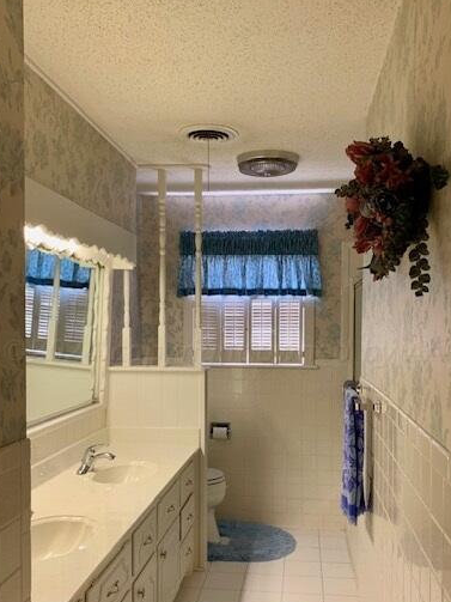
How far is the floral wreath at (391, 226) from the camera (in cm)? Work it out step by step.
Edge pixels: (378, 137), (378, 281)
Actual size ≈ 34.2 cm
Size in the image = 281 - 137 = 144 px
Focal length ≈ 560 px
Distance from the camera = focal length * actual size / size in the image = 560 * 34.2 / 144 = 133.0 cm
